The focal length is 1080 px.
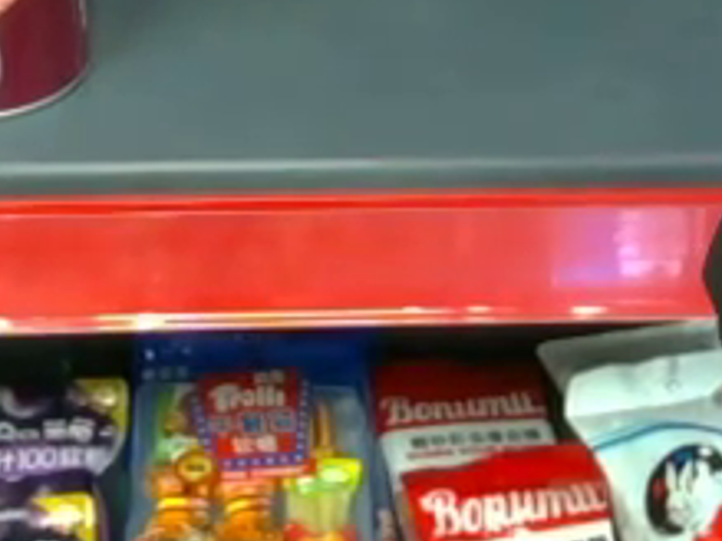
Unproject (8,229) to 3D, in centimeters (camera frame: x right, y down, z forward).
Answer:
(-9.8, -1.1, 29.3)

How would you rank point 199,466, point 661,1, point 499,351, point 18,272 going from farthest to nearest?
point 499,351 > point 199,466 > point 661,1 > point 18,272

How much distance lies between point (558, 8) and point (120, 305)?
197 millimetres

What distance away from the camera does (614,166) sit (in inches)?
12.76

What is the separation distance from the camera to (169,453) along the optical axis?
0.694 metres

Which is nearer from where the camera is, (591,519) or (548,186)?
(548,186)

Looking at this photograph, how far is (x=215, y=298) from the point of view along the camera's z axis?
0.308 metres

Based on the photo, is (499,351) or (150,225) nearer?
(150,225)

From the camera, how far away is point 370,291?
0.316 meters

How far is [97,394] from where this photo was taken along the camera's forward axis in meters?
0.740

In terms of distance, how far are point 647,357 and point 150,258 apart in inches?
20.37

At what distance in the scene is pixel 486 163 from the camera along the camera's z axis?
0.319 m

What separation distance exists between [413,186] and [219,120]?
63 mm

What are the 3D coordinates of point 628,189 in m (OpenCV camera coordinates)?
(0.077, -0.023, 0.324)

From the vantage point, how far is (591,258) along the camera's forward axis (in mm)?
323

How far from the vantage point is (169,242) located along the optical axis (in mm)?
301

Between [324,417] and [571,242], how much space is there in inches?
16.83

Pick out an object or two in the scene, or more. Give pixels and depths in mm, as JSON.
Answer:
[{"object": "snack packets", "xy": [252, 526], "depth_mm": 666}]
